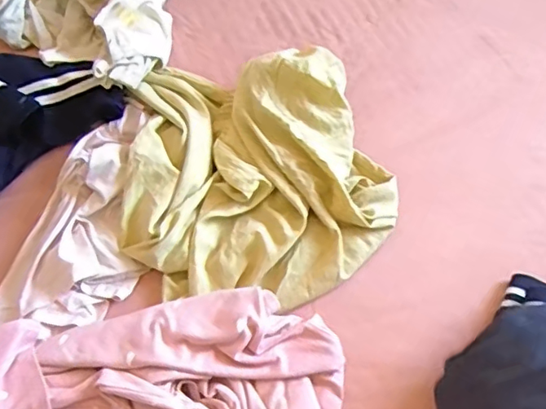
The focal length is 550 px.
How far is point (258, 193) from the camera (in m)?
0.590
